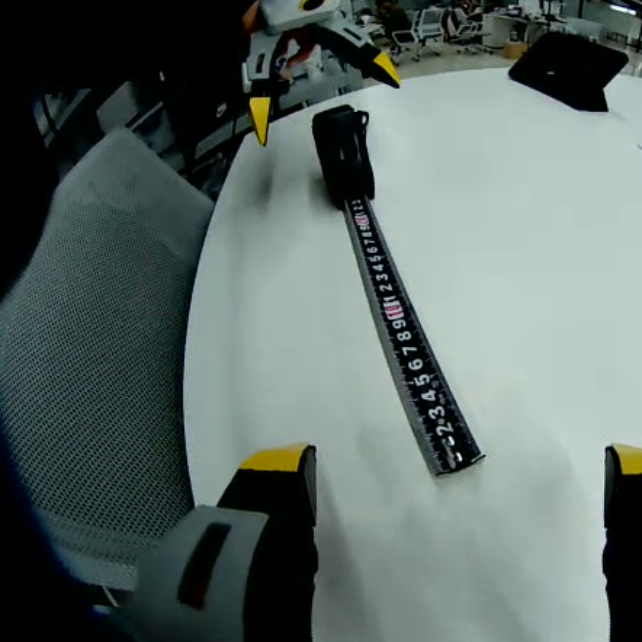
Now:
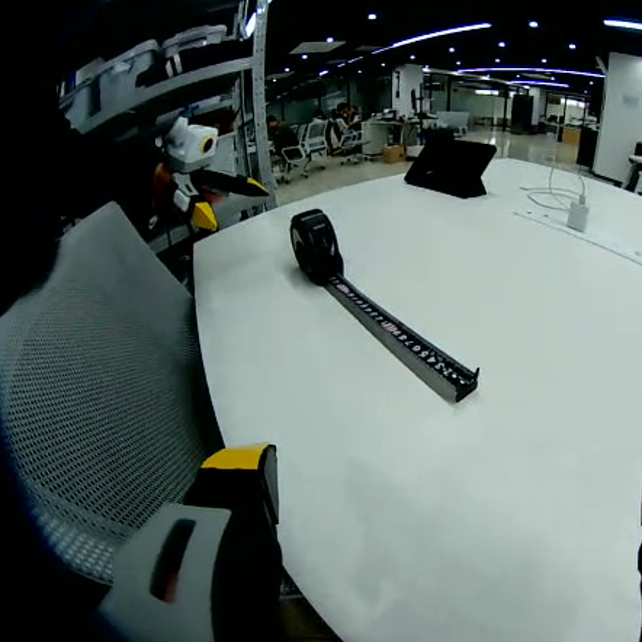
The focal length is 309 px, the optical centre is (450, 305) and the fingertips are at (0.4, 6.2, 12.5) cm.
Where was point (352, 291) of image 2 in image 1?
[370, 224]
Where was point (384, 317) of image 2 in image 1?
[385, 267]
